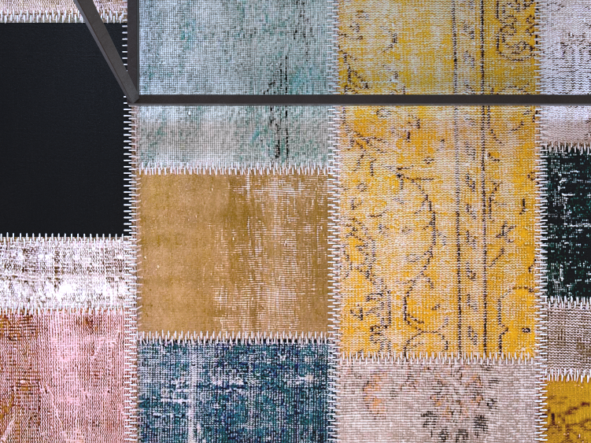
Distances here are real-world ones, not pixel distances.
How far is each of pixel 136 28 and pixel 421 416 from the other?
693mm

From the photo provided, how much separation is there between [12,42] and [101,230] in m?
0.30

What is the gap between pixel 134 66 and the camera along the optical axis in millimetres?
1014

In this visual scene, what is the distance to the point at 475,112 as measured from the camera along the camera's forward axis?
1013mm

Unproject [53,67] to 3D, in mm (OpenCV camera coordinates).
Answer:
(-351, -224, 1047)

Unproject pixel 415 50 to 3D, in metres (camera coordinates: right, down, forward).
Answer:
(0.18, -0.25, 1.02)

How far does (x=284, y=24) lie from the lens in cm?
103

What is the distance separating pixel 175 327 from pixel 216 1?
48 cm

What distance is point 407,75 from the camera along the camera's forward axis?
1.02m

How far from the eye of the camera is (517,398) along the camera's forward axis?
100 centimetres

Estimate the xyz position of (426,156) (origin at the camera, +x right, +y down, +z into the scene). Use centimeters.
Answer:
(19, -9, 101)

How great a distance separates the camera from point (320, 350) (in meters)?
1.01

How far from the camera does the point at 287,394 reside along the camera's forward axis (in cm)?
101

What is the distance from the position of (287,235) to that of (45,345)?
390 millimetres

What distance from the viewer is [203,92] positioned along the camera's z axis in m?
1.03

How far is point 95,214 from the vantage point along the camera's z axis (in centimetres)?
104

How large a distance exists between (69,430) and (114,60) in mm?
540

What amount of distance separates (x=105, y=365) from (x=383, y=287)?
16.6 inches
